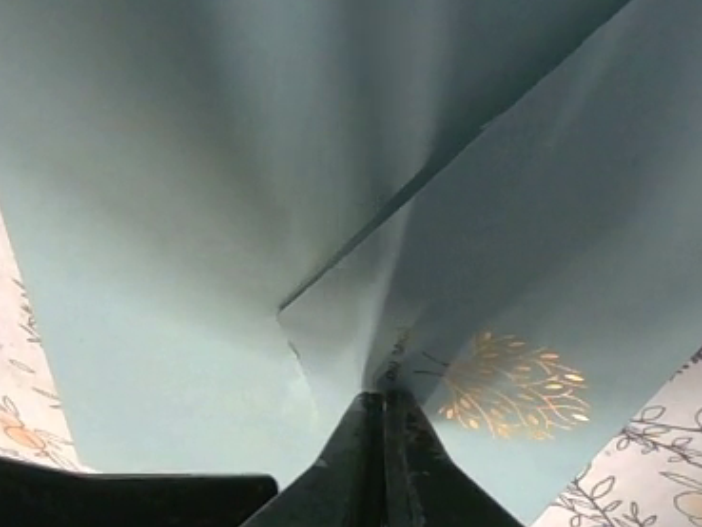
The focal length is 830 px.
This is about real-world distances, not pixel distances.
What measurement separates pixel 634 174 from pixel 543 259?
19 millimetres

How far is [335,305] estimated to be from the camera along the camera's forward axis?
13.3 cm

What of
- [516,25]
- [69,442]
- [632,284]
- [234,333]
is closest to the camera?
[516,25]

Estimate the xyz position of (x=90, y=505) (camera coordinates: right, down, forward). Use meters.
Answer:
(-0.029, 0.027, 0.092)

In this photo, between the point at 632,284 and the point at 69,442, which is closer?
the point at 632,284

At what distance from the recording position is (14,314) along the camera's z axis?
176 millimetres

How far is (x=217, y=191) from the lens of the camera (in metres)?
0.123

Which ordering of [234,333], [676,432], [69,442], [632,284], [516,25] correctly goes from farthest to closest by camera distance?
[69,442]
[234,333]
[676,432]
[632,284]
[516,25]

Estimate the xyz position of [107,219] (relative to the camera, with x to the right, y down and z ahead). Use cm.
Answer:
(-4.0, -0.7, 13.7)

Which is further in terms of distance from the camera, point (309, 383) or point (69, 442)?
point (69, 442)

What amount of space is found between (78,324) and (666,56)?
12.7 cm

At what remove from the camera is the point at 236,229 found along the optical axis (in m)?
0.128

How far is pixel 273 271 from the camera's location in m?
0.132

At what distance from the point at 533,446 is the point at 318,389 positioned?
0.041 meters

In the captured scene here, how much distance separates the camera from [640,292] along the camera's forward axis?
108mm

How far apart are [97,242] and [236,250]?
0.028 metres

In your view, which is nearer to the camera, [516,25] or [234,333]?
[516,25]

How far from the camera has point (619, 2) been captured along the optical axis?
0.080m

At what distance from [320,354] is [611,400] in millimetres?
50

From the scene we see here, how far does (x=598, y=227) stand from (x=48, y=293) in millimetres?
110

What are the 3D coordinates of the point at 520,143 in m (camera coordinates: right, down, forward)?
(0.020, -0.014, 0.096)

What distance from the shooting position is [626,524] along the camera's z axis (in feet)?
0.513

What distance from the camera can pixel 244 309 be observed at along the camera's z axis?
0.144 m
